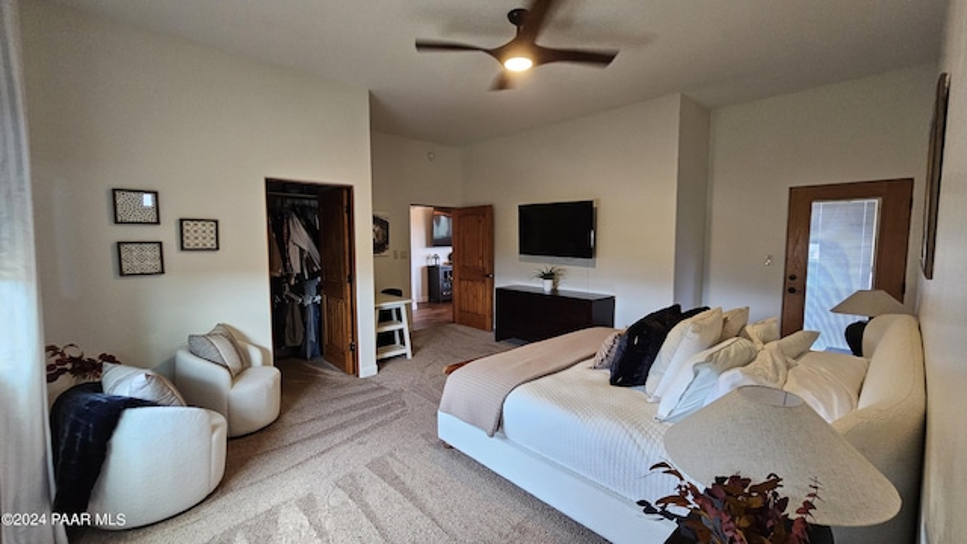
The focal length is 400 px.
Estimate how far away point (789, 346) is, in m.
2.367
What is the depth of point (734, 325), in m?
2.417
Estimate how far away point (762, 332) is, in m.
2.525
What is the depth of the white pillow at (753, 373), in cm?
176.8
